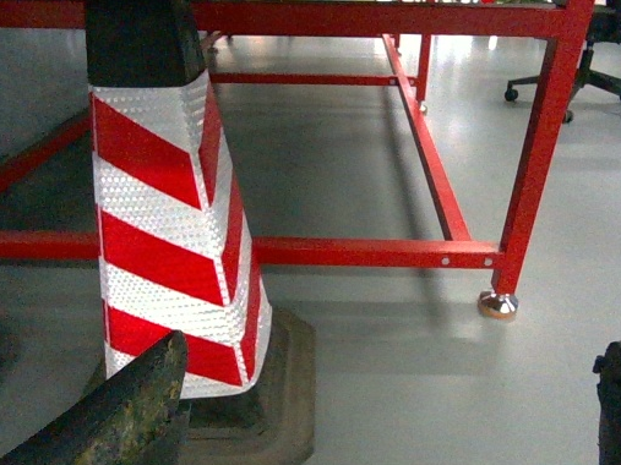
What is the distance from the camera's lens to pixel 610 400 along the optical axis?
0.091 m

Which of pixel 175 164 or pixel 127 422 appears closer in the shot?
pixel 127 422

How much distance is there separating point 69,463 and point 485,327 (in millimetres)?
939

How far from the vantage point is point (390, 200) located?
1.362 meters

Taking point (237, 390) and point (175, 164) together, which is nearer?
point (175, 164)

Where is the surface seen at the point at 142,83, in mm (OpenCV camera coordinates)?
(-172, -154, 515)

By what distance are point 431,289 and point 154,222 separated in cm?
63.7

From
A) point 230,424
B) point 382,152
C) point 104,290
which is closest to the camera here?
point 104,290

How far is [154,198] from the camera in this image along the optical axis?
56.2 centimetres

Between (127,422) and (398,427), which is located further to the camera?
(398,427)

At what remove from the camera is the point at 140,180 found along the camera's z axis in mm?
553

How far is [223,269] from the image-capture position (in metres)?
0.605

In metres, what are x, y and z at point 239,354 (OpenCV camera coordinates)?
(-0.093, 0.161, 0.652)

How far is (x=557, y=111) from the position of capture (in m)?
0.730

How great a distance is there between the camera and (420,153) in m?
1.328

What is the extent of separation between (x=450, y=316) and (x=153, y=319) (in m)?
0.573

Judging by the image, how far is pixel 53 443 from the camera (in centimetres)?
7.0

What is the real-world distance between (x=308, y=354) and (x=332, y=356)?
0.056 meters

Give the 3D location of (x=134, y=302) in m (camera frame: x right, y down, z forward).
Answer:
(-0.216, 0.087, 0.615)

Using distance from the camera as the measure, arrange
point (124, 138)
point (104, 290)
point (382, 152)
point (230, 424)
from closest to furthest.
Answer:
point (124, 138)
point (104, 290)
point (230, 424)
point (382, 152)

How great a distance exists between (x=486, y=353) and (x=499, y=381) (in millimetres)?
64

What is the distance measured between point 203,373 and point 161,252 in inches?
7.15

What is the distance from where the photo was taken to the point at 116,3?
19.25 inches
